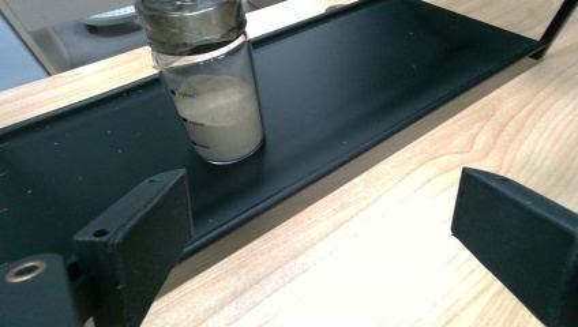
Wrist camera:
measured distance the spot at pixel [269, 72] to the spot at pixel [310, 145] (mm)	107
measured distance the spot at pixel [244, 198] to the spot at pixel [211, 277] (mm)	52
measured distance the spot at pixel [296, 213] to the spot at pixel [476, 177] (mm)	130
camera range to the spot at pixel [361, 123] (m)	0.239
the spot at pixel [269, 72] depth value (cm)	29.1
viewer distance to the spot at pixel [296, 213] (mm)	202
